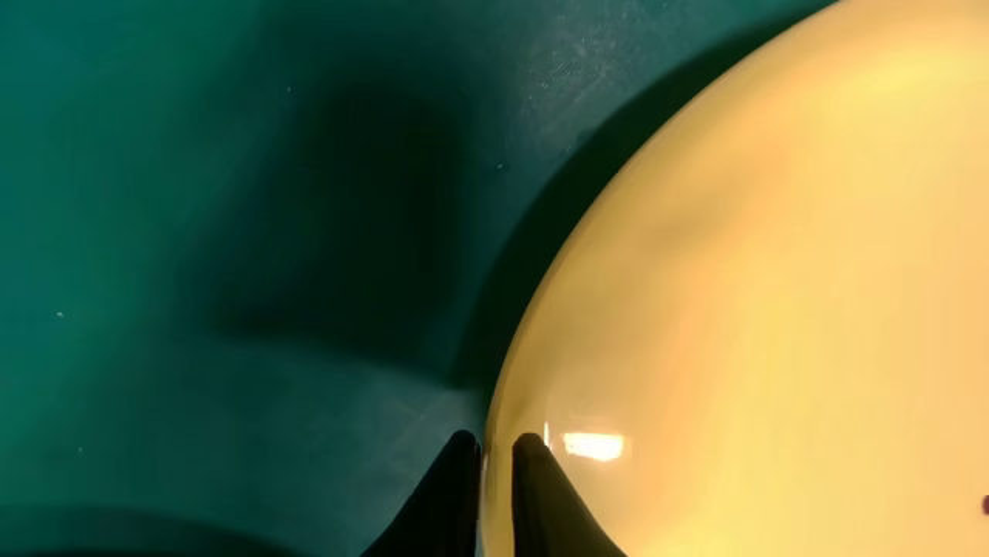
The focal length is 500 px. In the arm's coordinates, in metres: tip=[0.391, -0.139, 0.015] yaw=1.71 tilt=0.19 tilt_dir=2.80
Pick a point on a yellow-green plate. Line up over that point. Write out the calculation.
Yellow-green plate: pixel (773, 310)
Where the gripper would land: (487, 415)
Offset right in the picture ≈ 0.064 m
Offset up in the picture ≈ 0.022 m
Picture right, in the arm's axes = (cos(yaw), sin(yaw)) = (cos(1.71), sin(1.71)) = (-0.139, 0.990)
Picture up, in the arm's axes = (-sin(yaw), cos(yaw)) = (-0.990, -0.139)
Move = offset right × picture right + offset up × picture up = 0.064 × (-0.139, 0.990) + 0.022 × (-0.990, -0.139) = (-0.031, 0.060) m
New position = tip + move = (0.391, -0.139) + (-0.031, 0.060) = (0.360, -0.079) m
Distance to move = √((-0.031)² + 0.060²) = 0.068 m
Already lined up (within 0.02 m)? 0.068 ≥ 0.02, so no
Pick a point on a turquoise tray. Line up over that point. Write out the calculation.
Turquoise tray: pixel (184, 184)
Where the gripper would land: (487, 415)
Offset right in the picture ≈ -0.056 m
Offset up in the picture ≈ 0.049 m
Picture right, in the arm's axes = (cos(yaw), sin(yaw)) = (cos(1.71), sin(1.71)) = (-0.139, 0.990)
Picture up, in the arm's axes = (-sin(yaw), cos(yaw)) = (-0.990, -0.139)
Move = offset right × picture right + offset up × picture up = -0.056 × (-0.139, 0.990) + 0.049 × (-0.990, -0.139) = (-0.041, -0.062) m
New position = tip + move = (0.391, -0.139) + (-0.041, -0.062) = (0.350, -0.201) m
Distance to move = √((-0.041)² + (-0.062)²) = 0.074 m
Already lined up (within 0.02 m)? 0.074 ≥ 0.02, so no
